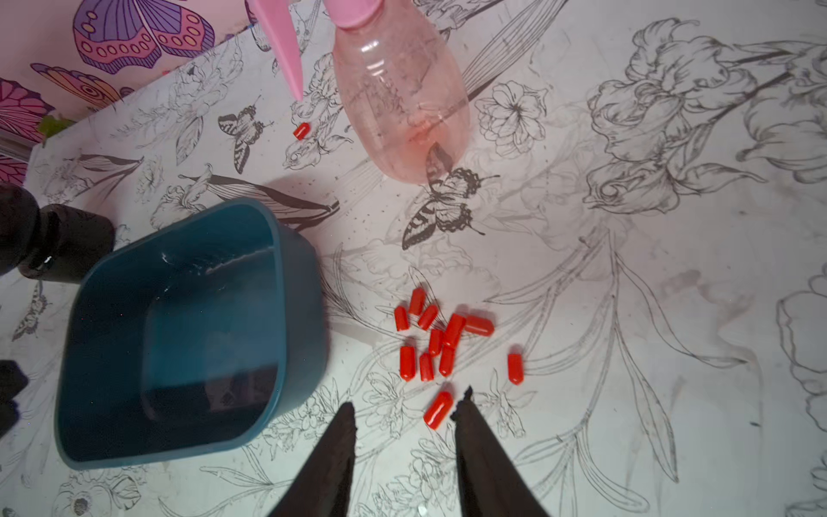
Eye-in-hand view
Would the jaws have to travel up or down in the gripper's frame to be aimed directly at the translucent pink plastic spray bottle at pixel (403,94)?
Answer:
It's up.
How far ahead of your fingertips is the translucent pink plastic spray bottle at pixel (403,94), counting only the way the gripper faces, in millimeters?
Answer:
Still 128 mm.
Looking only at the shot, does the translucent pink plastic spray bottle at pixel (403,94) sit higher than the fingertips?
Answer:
Yes.
